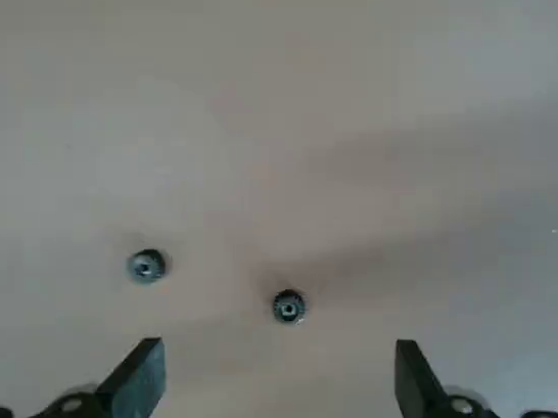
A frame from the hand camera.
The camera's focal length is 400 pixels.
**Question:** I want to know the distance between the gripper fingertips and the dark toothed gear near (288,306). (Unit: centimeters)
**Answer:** 10.7

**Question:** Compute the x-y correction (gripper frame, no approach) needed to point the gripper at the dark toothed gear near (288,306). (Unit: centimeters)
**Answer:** left by 0.3 and down by 2.2

